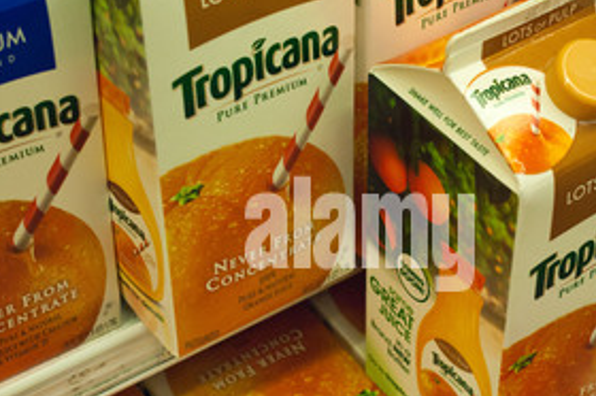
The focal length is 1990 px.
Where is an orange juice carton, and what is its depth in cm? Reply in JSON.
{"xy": [522, 222], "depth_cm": 81.2}
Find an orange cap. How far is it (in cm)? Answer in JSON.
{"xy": [586, 79], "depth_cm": 81.9}
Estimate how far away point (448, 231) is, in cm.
85.4
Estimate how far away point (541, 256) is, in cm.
83.5
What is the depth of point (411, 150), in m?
0.855
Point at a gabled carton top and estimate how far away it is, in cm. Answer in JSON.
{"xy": [537, 58], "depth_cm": 83.3}
